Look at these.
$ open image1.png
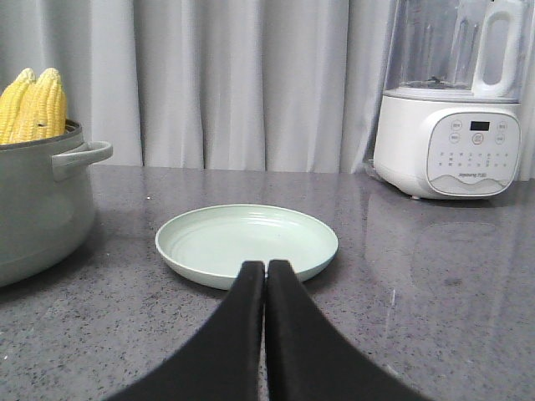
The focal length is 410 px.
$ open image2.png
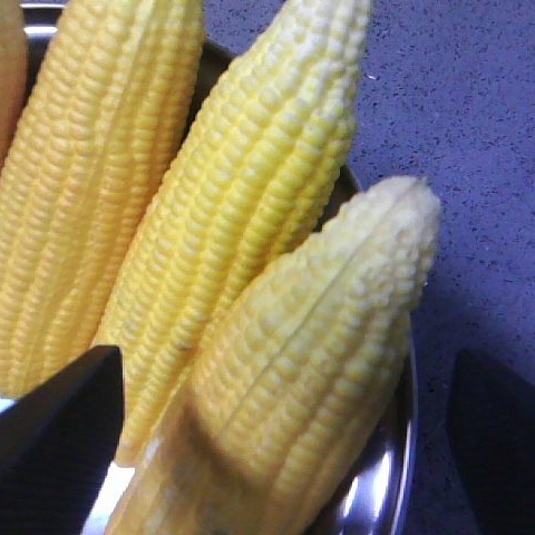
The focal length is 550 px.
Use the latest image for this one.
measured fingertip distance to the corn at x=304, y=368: 1 cm
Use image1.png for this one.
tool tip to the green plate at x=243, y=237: 38 cm
